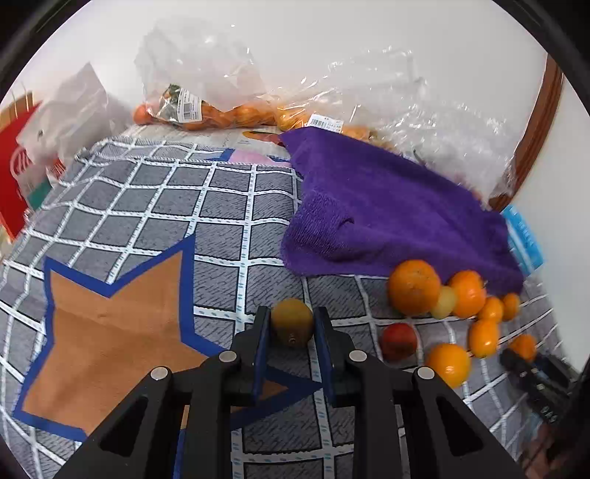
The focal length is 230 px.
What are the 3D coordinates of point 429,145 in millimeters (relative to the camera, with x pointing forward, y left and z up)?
(304, -238, 191)

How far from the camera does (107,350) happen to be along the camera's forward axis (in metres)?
0.082

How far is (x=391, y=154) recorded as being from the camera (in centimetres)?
28.8

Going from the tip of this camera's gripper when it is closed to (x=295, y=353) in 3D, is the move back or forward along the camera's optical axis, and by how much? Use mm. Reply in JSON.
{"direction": "back", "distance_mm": 20}

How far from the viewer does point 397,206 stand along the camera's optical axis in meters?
0.245

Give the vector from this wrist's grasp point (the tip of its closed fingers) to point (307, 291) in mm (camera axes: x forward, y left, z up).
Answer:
(10, -10, 13)

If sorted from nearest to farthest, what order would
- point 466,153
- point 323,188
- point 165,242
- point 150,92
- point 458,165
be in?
point 165,242 < point 323,188 < point 150,92 < point 466,153 < point 458,165

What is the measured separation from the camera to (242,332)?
92mm

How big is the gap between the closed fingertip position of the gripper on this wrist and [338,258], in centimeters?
4.6

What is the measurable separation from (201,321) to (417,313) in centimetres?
13.9

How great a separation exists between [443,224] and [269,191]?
23.1 cm

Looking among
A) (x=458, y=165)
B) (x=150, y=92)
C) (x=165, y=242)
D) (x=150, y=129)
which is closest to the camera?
(x=165, y=242)

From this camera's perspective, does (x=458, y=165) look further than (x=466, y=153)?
Yes

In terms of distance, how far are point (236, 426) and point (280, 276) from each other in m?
0.091

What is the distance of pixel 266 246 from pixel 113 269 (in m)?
0.106

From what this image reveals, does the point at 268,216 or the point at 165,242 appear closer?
the point at 165,242

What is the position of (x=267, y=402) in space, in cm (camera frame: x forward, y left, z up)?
(9.1, 1.1, -6.9)

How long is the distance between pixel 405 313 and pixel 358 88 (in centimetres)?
35.5

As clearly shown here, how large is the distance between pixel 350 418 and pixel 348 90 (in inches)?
16.30

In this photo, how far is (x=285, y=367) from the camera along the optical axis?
10.5 centimetres

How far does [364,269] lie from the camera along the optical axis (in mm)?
155

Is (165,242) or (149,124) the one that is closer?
(165,242)

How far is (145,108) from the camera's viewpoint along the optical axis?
22.7 cm

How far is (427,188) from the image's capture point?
0.310 metres

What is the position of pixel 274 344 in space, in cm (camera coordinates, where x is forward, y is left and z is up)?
(11.2, 0.9, -4.6)

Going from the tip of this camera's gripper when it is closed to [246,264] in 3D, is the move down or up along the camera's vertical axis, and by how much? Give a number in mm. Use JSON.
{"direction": "up", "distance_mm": 30}

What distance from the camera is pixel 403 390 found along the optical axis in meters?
0.061
